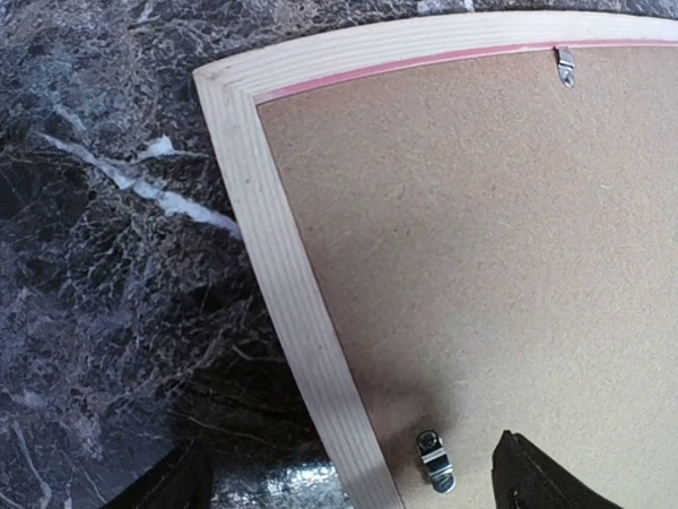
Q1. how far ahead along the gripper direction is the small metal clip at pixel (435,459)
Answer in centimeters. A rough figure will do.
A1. Roughly 1 centimeter.

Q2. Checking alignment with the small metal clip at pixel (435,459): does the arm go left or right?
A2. The answer is right.

